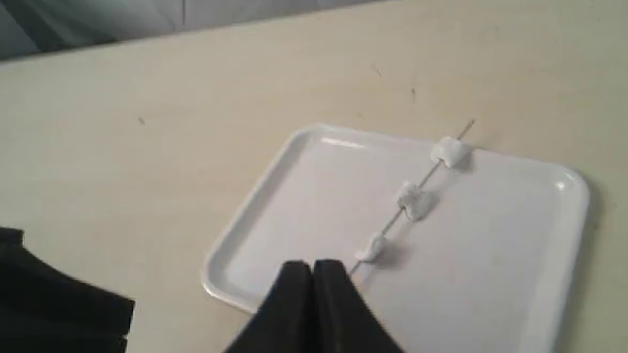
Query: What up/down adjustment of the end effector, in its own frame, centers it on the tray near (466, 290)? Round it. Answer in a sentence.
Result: It's 14 centimetres down.
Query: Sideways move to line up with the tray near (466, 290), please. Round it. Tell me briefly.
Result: Should be 11 centimetres to the right.
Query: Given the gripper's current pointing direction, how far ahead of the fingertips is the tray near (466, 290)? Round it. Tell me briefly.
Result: Approx. 21 centimetres.
